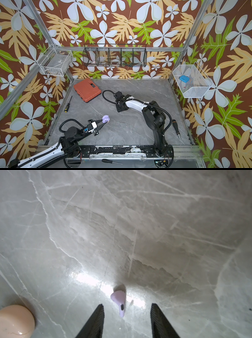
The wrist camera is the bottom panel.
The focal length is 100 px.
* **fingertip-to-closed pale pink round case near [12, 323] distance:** 14.1cm
